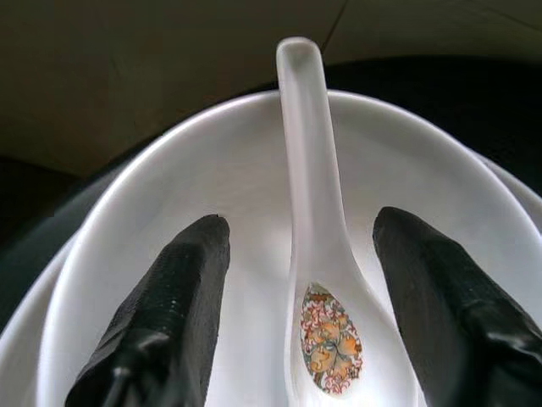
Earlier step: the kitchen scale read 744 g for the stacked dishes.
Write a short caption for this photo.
A white spoon with a floral design rests in a white bowl between two black gripper fingers.
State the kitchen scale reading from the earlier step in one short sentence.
The kitchen scale read 744 g.
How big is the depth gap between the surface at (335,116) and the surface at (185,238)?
45 mm.
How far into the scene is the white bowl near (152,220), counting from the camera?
119 mm.
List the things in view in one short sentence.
In view are a white spoon with a floral pattern, stacked white dishes, a dark surface beneath them and two black gripper fingers.
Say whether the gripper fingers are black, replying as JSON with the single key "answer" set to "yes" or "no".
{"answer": "yes"}
